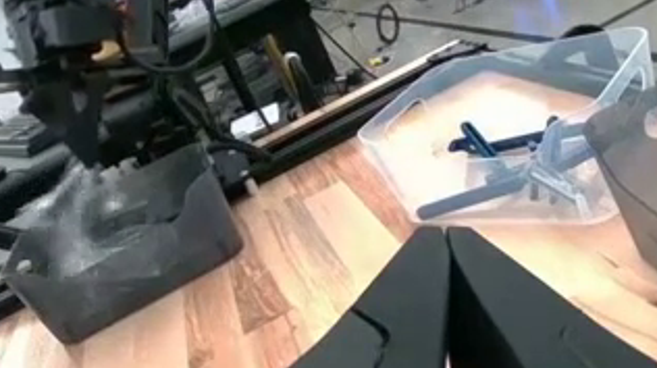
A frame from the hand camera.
deeper of pixel (608,267) and pixel (113,348) - Pixel (113,348)
deeper of pixel (487,111) and pixel (570,248) - Pixel (487,111)
depth reading for pixel (30,283) - 58.1 cm
pixel (277,235) camera range - 62.6 cm
3D dist pixel (113,348) to pixel (23,290) - 8.9 cm
